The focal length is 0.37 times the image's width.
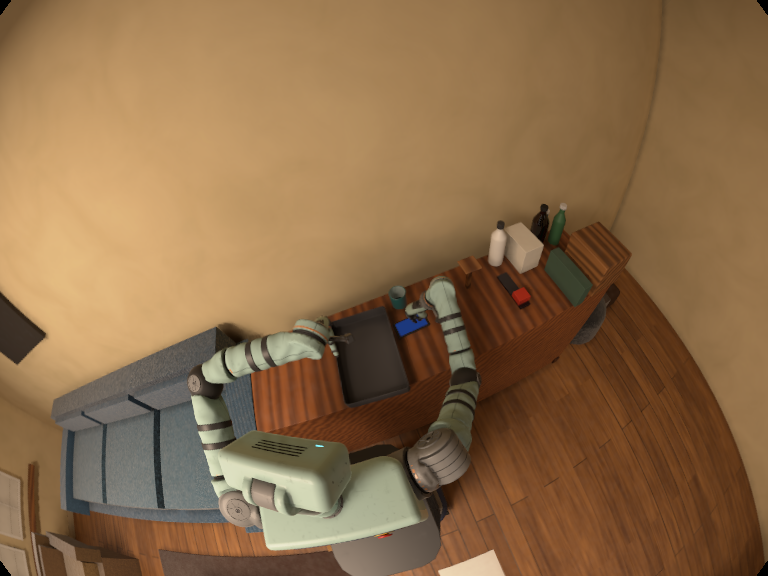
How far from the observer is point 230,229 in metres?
0.979

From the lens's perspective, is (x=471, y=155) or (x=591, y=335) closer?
(x=471, y=155)

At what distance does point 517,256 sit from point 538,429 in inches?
43.83

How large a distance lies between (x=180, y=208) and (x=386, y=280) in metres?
1.047

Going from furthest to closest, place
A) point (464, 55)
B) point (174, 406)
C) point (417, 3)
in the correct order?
point (174, 406)
point (464, 55)
point (417, 3)

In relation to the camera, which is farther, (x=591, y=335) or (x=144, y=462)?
(x=591, y=335)

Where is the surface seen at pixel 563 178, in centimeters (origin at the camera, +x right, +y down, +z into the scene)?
(104.5, -63.7, 133.8)

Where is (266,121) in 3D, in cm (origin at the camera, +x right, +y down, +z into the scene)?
(-37.5, -53.2, 74.5)

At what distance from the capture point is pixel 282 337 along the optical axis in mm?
539

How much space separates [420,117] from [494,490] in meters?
1.876

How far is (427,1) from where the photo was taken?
567 mm

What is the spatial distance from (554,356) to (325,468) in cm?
170.6

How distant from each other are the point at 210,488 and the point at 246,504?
35.92 inches

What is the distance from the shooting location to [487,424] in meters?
1.503

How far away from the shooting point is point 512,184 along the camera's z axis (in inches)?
49.98

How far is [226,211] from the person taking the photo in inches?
36.21

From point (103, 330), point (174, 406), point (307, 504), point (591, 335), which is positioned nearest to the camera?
point (307, 504)

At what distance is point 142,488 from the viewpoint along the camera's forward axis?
3.041 ft

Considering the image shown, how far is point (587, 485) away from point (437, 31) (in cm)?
232.3

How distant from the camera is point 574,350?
164.2 centimetres

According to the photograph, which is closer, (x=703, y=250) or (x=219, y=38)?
(x=219, y=38)

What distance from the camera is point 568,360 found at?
1613 millimetres

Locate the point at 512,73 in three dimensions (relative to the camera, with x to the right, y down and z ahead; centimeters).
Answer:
(51.2, -85.5, 82.3)
